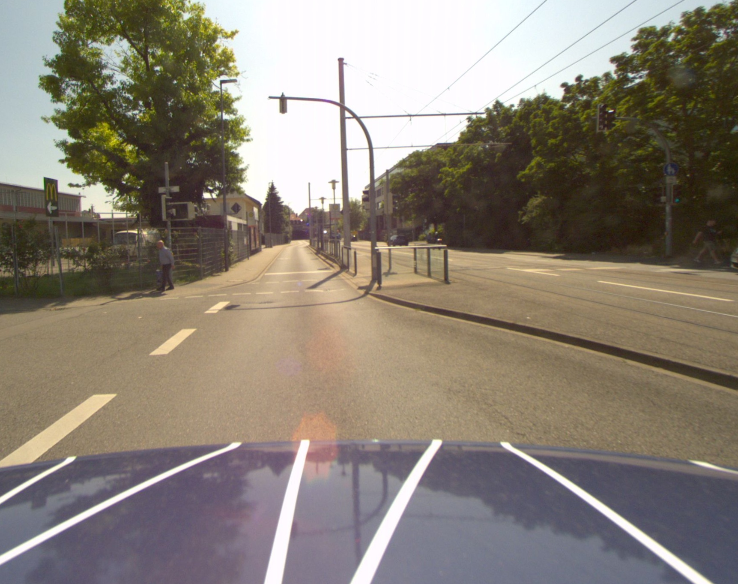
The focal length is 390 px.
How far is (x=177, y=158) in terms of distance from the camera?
52.0 feet

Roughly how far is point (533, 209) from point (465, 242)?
36.5 feet

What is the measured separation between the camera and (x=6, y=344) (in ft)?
20.2

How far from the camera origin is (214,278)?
1561 centimetres

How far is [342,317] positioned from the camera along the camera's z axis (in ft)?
27.4

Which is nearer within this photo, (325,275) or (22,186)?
(325,275)

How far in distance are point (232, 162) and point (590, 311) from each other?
64.2 feet

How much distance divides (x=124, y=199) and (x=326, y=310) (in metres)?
16.1

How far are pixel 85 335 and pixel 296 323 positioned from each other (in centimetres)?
406

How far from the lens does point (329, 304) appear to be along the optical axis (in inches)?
390

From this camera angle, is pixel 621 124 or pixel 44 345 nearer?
pixel 44 345

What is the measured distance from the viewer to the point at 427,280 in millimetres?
13257

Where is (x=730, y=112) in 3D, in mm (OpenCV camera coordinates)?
(16188, -8317, 19915)

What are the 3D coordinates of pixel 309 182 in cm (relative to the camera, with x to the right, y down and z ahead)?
(-988, -1743, 6022)

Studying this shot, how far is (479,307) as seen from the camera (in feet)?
28.2

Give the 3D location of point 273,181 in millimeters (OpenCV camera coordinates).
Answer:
(-19414, -22163, 74593)

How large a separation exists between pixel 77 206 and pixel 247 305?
5623cm

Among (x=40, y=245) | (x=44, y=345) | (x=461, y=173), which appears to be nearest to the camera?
(x=44, y=345)

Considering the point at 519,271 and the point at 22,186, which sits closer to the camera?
the point at 519,271

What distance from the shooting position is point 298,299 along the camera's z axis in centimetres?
1072

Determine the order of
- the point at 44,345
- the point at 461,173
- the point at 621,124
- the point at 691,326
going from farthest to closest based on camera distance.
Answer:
the point at 461,173 > the point at 621,124 > the point at 691,326 > the point at 44,345

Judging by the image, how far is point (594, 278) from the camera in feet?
42.8

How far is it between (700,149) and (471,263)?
12025 mm
